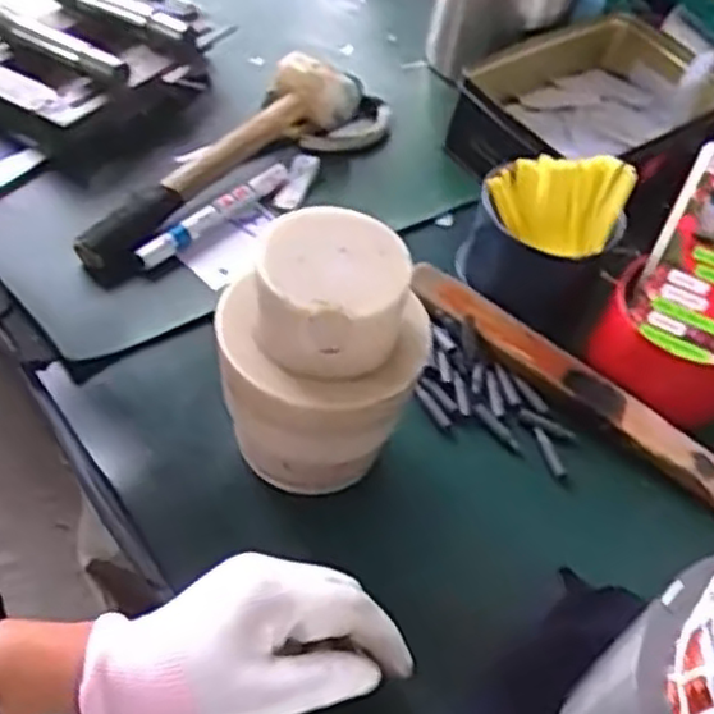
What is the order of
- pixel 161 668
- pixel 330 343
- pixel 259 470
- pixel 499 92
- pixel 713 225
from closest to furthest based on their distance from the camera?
pixel 161 668 → pixel 330 343 → pixel 259 470 → pixel 713 225 → pixel 499 92

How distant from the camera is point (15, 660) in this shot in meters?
0.409

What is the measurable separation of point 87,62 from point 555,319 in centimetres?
41.0

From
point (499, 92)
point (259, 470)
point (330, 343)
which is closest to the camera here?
point (330, 343)

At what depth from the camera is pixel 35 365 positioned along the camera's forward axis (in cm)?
57.2

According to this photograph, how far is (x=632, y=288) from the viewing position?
24.18 inches

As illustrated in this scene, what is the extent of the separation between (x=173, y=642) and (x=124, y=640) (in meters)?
0.029

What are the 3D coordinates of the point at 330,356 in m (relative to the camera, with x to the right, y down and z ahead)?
(-0.013, 0.000, 0.451)

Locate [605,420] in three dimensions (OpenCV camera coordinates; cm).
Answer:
(16.6, 4.2, 59.2)

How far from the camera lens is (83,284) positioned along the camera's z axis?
2.103ft

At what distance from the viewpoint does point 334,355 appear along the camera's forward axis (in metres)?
0.450

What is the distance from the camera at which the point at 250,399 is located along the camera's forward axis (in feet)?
1.576

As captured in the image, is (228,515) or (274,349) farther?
(228,515)

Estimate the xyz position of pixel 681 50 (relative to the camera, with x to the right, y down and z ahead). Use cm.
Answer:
(30.5, -28.7, 86.1)

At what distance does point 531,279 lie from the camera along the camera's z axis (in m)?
0.649

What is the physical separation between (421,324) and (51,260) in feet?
0.984

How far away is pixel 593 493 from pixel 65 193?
1.444 feet

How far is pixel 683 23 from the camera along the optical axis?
0.884 meters

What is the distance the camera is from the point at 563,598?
49.7 centimetres

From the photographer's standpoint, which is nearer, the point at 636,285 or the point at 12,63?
the point at 636,285

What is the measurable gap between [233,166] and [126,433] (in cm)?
24.6

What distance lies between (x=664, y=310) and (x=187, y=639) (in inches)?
15.32

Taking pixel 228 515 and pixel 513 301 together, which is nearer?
pixel 228 515
